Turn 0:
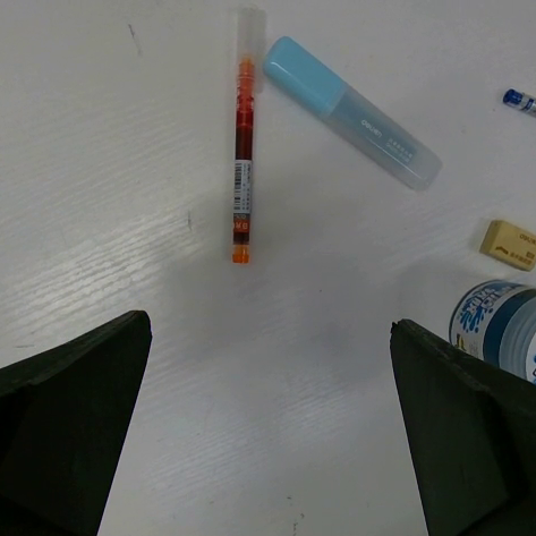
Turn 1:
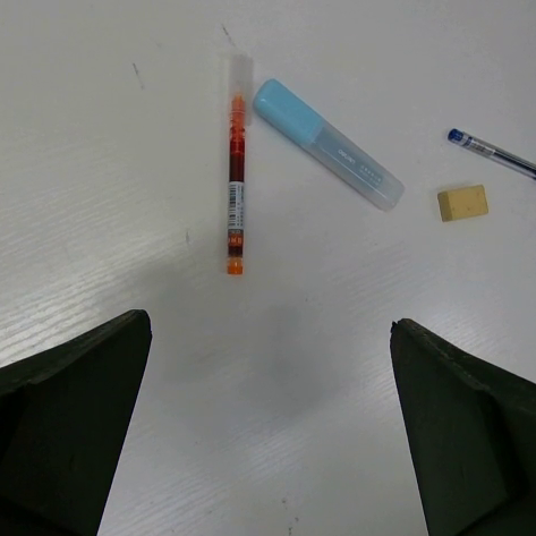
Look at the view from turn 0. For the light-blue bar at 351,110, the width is 1.0 inches.
